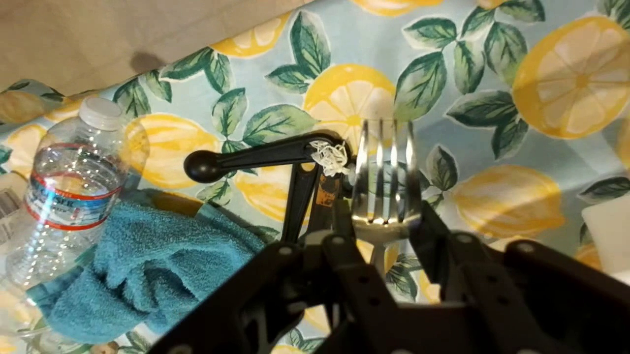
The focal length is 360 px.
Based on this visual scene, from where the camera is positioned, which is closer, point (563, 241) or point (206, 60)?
point (206, 60)

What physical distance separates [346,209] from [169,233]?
0.192 metres

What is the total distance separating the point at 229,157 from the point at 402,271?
0.187m

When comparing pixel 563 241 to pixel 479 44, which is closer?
pixel 479 44

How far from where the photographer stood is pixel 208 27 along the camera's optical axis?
0.970 metres

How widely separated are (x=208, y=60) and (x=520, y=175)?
0.837ft

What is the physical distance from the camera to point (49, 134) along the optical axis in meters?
0.271

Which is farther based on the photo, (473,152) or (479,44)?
(473,152)

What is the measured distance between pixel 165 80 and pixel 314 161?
0.437 ft

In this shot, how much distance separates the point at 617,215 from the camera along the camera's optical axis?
10.24 inches

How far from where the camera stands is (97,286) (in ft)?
0.996

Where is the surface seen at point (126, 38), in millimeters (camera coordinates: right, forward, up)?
(-538, 1015, 400)

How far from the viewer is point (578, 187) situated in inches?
10.85

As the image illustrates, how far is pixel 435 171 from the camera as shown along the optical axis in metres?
0.287

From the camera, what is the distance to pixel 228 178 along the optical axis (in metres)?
0.314

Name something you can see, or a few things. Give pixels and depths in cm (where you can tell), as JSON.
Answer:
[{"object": "blue towel", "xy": [167, 266], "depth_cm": 30.5}, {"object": "metal fork", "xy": [386, 229], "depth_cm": 16.9}, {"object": "clear bottle", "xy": [79, 182]}]

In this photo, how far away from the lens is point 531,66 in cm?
24.5

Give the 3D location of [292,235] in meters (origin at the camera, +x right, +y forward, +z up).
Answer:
(-0.023, 0.325, -0.050)
